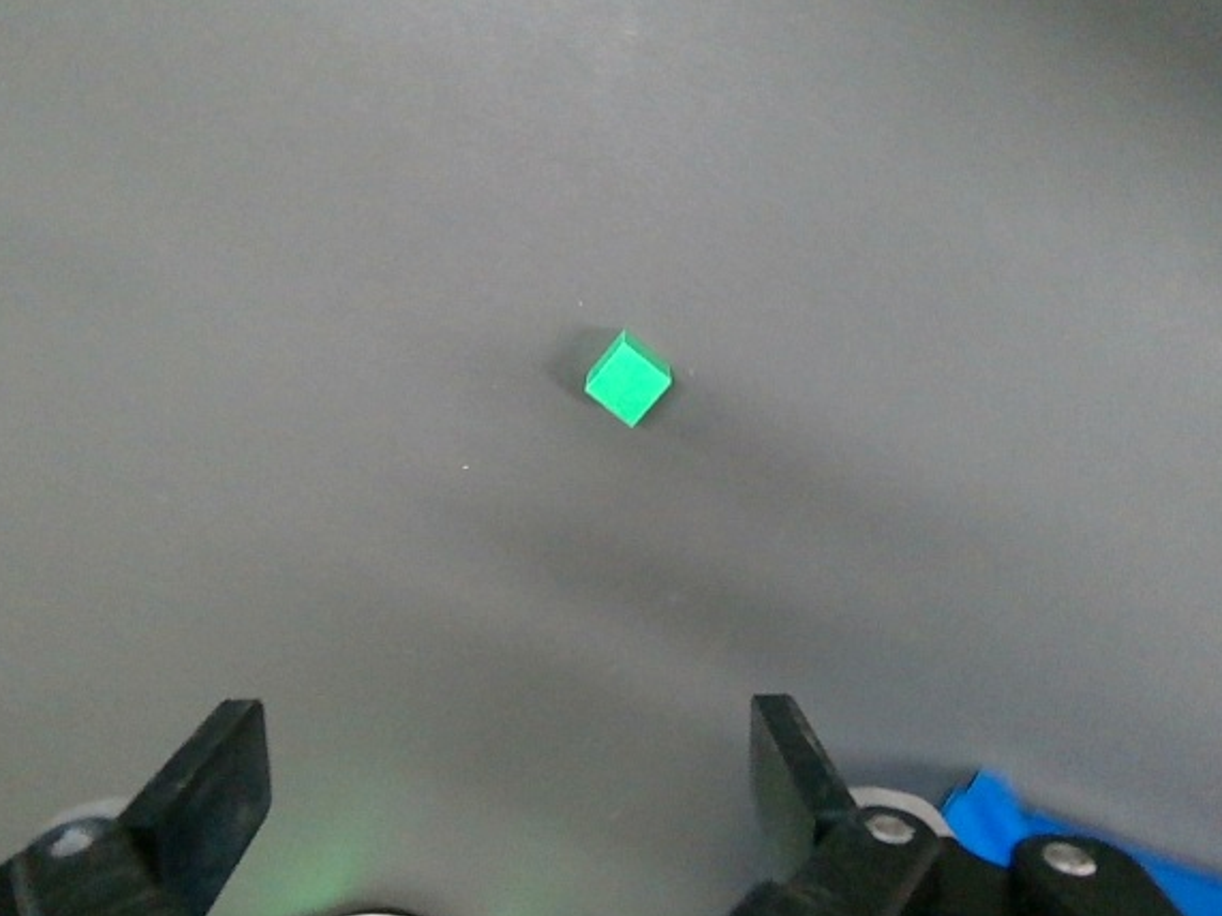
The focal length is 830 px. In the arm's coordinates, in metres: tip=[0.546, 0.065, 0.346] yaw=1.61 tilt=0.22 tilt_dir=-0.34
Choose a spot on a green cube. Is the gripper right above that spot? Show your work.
Green cube: pixel (630, 375)
Spot straight below the gripper: (590, 380)
Gap right in the image ≈ 0.022 m
Gap up in the image ≈ 0.003 m
Image right, in the arm's axes = (cos(yaw), sin(yaw)) = (cos(1.61), sin(1.61)) = (-0.039, 0.999)
Image up, in the arm's axes = (-sin(yaw), cos(yaw)) = (-0.999, -0.039)
Move = gap right × image right + gap up × image up = 0.022 × (-0.039, 0.999) + 0.003 × (-0.999, -0.039) = (-0.004, 0.022) m
New position = tip + move = (0.546, 0.065) + (-0.004, 0.022) = (0.542, 0.087) m
Distance to move = √((-0.004)² + 0.022²) = 0.022 m
Lined up (within 0.02 m)? 0.022 ≥ 0.02, so no
